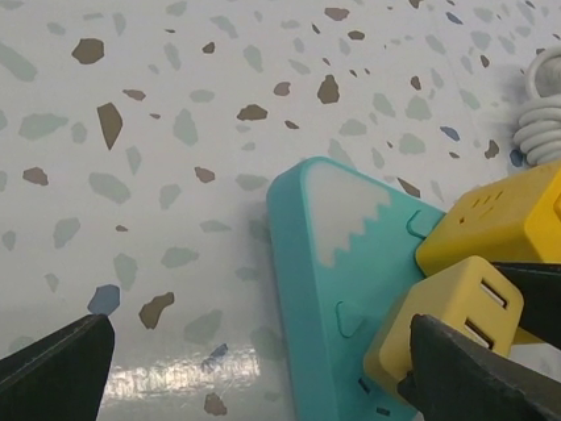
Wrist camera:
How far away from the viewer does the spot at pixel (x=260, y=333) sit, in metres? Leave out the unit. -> 0.237
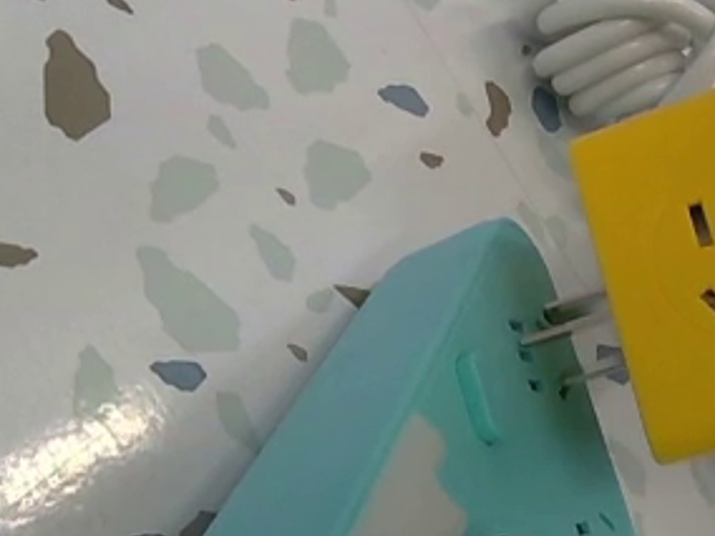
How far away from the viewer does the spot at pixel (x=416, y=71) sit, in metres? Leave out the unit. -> 0.273
